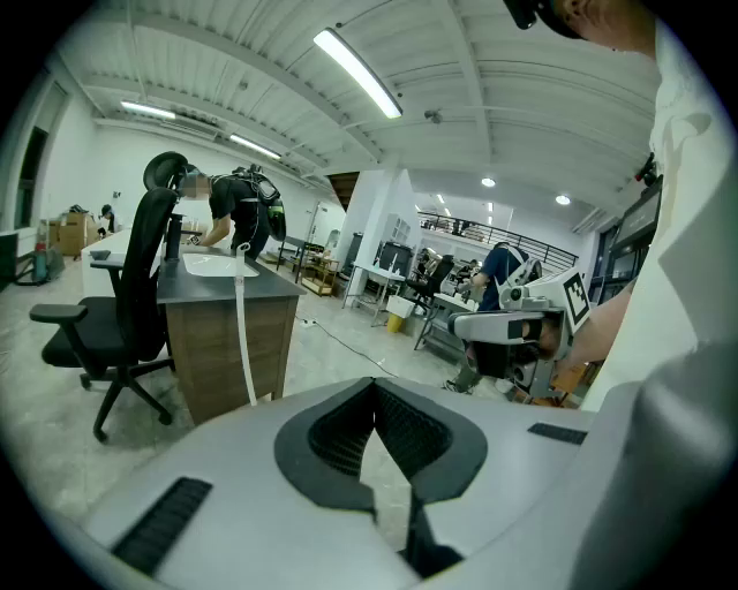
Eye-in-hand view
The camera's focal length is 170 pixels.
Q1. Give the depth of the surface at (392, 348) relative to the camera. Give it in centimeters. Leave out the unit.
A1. 198.8

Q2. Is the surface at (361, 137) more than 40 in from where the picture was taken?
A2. Yep

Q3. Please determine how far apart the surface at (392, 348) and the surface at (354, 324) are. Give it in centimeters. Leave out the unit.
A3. 61.9

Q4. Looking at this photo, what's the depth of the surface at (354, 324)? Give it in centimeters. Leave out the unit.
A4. 231.0

